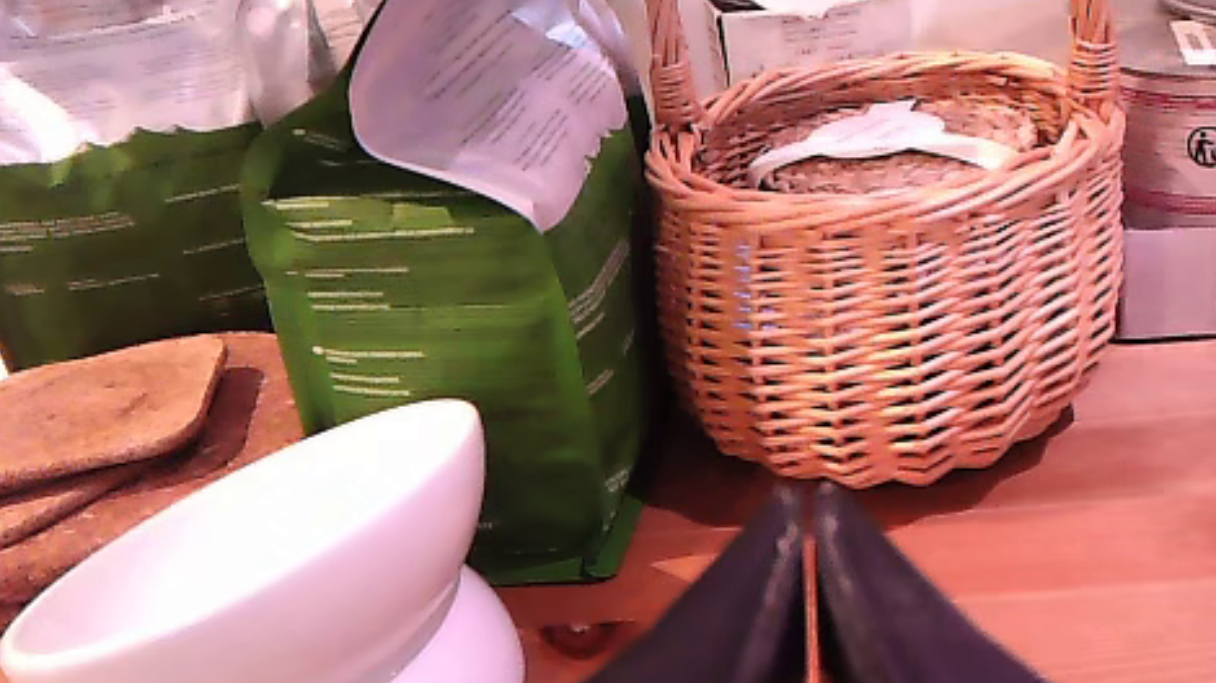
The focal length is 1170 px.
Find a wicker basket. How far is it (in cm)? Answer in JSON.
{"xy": [880, 283], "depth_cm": 37.8}
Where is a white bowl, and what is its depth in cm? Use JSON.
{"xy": [283, 591], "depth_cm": 26.8}
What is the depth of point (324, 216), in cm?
35.6
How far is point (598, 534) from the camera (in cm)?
39.9
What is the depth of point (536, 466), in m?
0.384
